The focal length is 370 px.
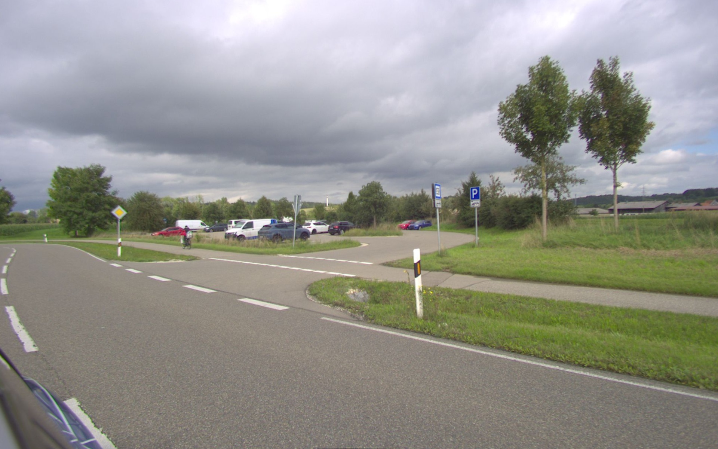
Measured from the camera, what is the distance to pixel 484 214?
33311mm

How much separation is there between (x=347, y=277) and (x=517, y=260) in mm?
5695

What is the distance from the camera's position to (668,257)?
11199mm

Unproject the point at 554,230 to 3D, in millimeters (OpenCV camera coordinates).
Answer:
(10738, 371, 19953)

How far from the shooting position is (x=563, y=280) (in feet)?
32.9

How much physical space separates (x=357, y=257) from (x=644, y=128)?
13.5m

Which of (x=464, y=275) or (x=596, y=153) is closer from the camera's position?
(x=464, y=275)

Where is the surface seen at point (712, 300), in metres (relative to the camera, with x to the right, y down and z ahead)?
(7.46, 1.55, 7.74)

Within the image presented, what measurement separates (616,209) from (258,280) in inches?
618

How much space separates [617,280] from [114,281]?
46.4ft

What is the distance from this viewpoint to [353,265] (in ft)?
48.6

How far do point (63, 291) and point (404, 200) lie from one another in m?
66.0

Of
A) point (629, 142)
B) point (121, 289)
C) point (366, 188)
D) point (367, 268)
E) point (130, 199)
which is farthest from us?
point (130, 199)

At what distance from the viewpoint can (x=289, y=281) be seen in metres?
10.8

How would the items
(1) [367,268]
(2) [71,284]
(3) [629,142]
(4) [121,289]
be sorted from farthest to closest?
1. (3) [629,142]
2. (1) [367,268]
3. (2) [71,284]
4. (4) [121,289]

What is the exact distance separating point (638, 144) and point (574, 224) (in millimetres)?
6934

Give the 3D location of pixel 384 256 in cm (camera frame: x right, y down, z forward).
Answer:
(148, 152, 1767)

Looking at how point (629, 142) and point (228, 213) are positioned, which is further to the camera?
point (228, 213)

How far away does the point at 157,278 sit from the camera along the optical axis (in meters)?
12.2

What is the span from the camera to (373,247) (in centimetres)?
2315

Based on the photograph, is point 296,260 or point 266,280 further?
point 296,260

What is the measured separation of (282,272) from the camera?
13.1 metres

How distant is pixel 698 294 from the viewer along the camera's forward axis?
819cm
